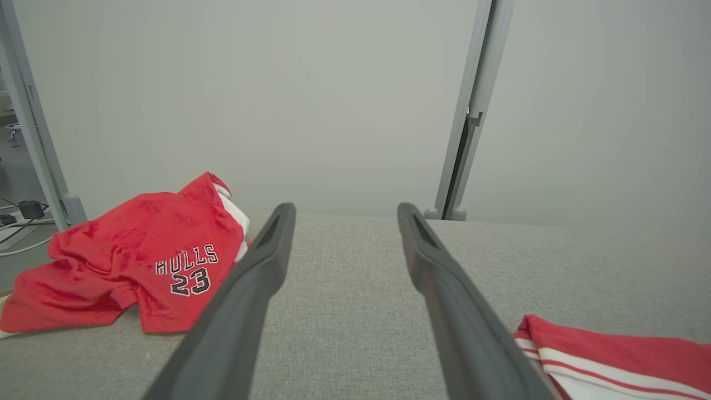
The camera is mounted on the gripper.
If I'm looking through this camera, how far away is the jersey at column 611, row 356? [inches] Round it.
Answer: About 8 in.
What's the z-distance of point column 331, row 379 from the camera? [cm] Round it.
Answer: About 19 cm.
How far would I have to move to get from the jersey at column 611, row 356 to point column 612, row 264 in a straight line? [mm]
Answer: About 208 mm.
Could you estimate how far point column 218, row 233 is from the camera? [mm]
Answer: About 306 mm.
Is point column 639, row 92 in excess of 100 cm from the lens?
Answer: No.
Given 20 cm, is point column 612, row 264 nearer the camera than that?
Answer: No.
